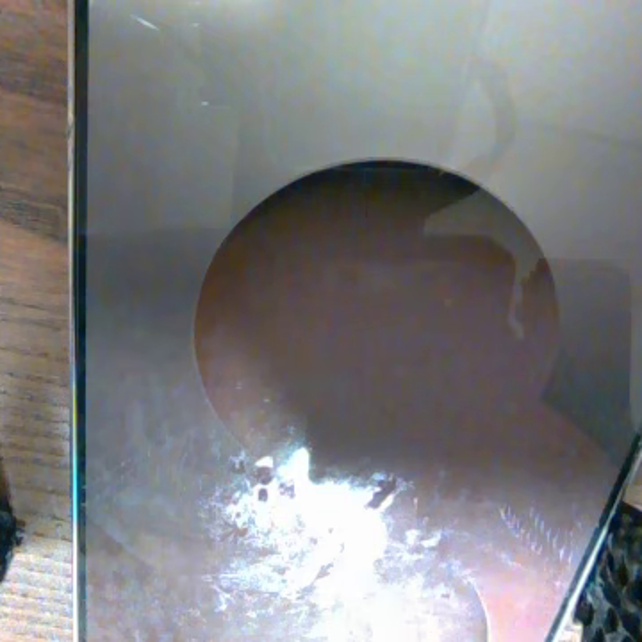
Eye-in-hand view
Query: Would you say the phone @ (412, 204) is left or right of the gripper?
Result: right
